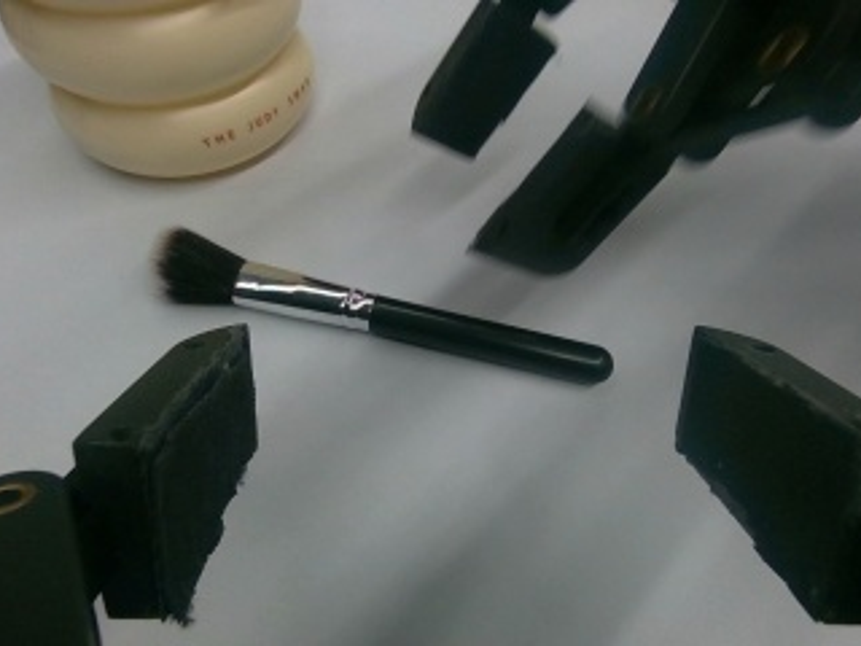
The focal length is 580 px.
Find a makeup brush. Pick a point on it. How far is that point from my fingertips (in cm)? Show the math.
Where the fingertips would meet: at (470, 356), depth: about 11.2 cm
Makeup brush: at (213, 275), depth: about 18.8 cm
Ahead = object depth - fingertip depth = 18.8 - 11.2 = 7.6 cm
Right of the fingertips: about -7.5 cm
Down from the fingertips: about -2.1 cm
Straight-line distance = sqrt(ahead^2 + right^2 + down^2) = sqrt(7.6^2 + (-7.5)^2 + (-2.1)^2) = 10.9 cm
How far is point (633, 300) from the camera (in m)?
0.194
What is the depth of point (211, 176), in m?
0.228
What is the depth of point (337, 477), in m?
0.159
